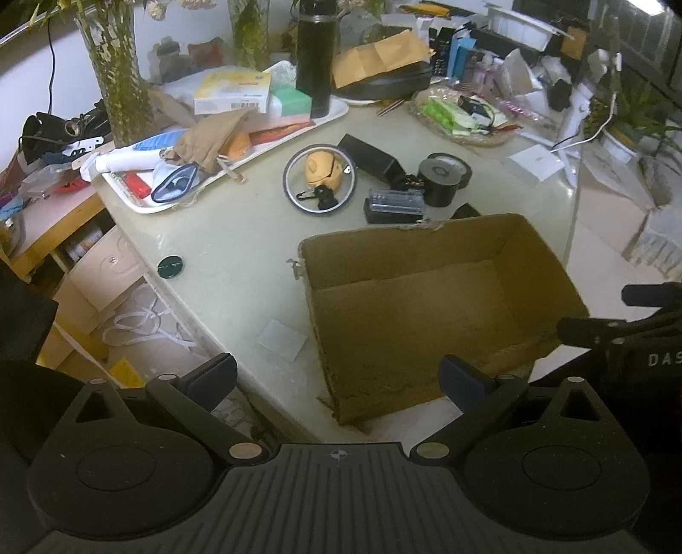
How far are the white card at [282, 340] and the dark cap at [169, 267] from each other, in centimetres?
around 15.4 cm
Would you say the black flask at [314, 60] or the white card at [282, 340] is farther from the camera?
the black flask
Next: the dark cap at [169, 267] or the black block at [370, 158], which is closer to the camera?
the dark cap
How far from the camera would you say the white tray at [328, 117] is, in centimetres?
around 50.0 cm
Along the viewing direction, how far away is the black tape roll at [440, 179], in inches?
around 14.8 in
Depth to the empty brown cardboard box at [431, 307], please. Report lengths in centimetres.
around 30.2 cm
